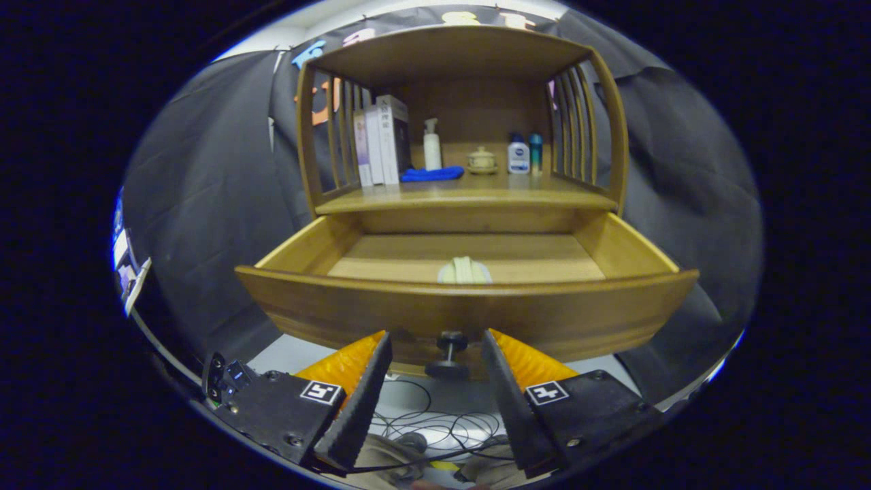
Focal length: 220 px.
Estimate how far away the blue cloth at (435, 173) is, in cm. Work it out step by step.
Actual span ~ 15.3 cm
Edges: (401, 176), (464, 172)
Span in pixels = sqrt((464 - 401)**2 + (176 - 172)**2) = 63 px
Depth = focal length * actual span / span in pixels = 220 * 15.3 / 63 = 53.4 cm
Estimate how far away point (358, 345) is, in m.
0.117
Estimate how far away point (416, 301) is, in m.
0.135
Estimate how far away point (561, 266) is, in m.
0.329
